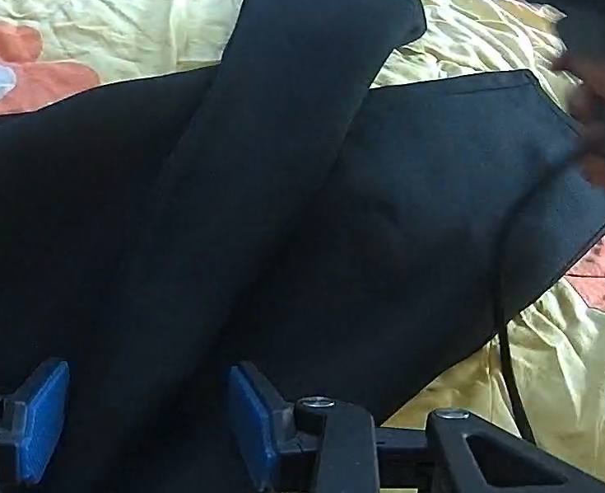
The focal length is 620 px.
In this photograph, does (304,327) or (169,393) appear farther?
(304,327)

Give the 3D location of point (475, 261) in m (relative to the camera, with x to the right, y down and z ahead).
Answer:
(0.074, 0.007, 0.255)

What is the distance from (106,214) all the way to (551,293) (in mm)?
199

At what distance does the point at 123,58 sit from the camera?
274 mm

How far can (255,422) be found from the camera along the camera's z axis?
0.370ft

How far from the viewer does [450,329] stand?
8.65 inches

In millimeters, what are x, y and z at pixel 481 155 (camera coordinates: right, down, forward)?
(99, -48, 324)

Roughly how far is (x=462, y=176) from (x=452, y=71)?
0.440ft

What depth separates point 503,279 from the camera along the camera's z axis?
0.836 feet

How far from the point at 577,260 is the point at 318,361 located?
17.4 cm

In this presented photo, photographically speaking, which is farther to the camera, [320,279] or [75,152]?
[320,279]

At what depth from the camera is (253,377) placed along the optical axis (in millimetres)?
129

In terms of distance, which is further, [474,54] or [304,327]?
[474,54]

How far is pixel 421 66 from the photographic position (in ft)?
1.272

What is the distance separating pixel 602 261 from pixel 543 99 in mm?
163

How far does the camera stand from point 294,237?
224mm

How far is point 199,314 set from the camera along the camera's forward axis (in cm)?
18.1

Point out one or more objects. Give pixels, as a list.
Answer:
- black cable (497,295)
